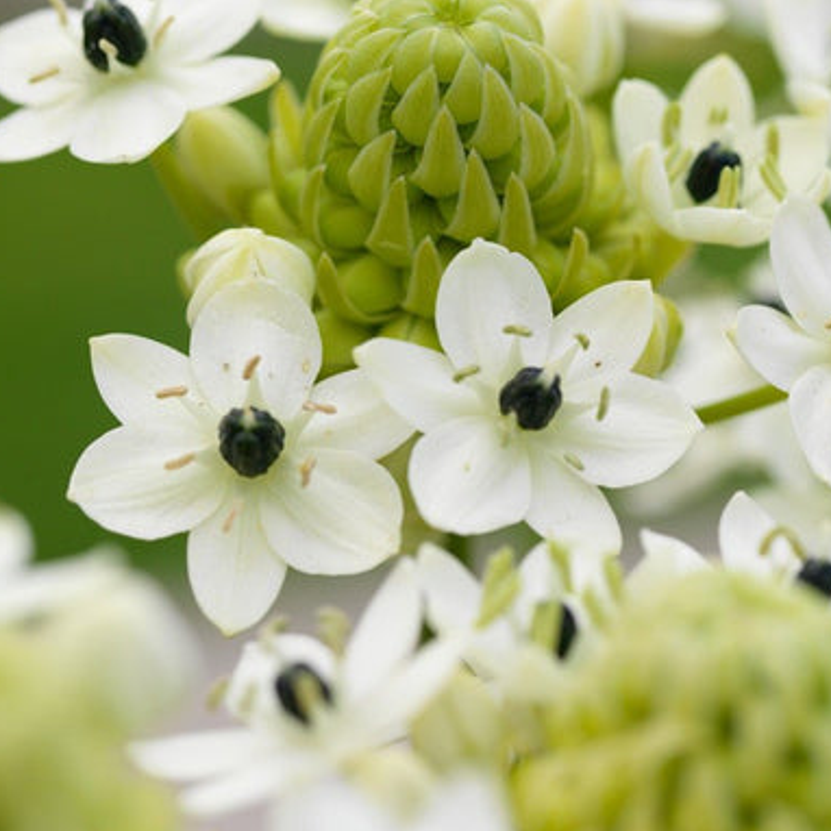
[INFO] distance camera to point (819, 129): 25.5 cm
[INFO] the white petal at pixel (146, 484) depth: 23.0 cm
[INFO] the green stem at pixel (740, 403) observed depth: 24.6 cm
